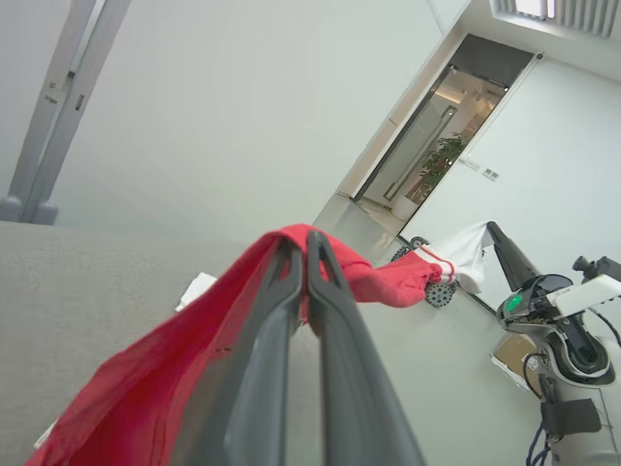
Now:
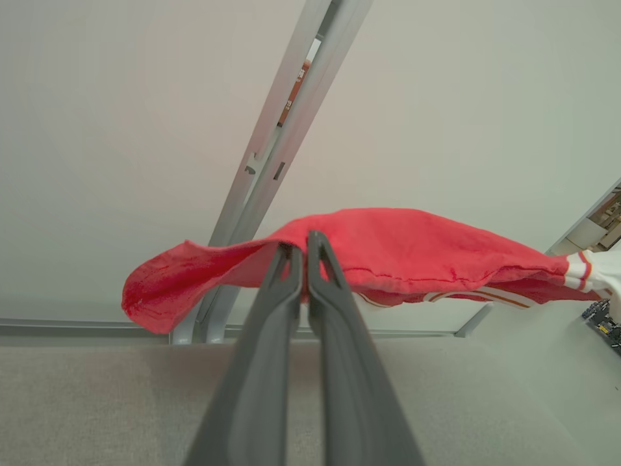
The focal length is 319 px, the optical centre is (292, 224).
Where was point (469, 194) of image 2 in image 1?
[256, 137]
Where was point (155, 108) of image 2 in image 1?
out of view
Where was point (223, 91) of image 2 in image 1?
[16, 27]
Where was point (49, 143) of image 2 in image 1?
out of view
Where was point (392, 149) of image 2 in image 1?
[181, 92]
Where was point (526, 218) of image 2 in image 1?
[308, 161]
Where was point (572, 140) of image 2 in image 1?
[326, 101]
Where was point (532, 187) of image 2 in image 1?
[306, 136]
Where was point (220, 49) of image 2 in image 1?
out of view
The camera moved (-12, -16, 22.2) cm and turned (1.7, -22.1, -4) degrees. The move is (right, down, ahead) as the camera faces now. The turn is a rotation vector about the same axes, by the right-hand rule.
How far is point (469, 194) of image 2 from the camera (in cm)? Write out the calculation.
Match in image 1: (256, 137)
Lens distortion: small
Corrected for the turn = (256, 137) rotated by (-1.7, 22.1, 4) degrees = (387, 146)
Disparity in x = 387 − 469 = -82 px
Pixels from centre = 387 − 292 = 95 px
Depth = (focal length × move right − pixels from centre × move ahead) ÷ disparity = (319 × (-12) − 95 × 22.2) ÷ (-82) = (-3828 − 2109) ÷ (-82) = -5937 ÷ (-82) = 72.4 cm
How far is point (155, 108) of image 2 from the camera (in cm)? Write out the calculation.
Match in image 1: out of view, so can't triangulate
Depth ≈ 41.2 cm
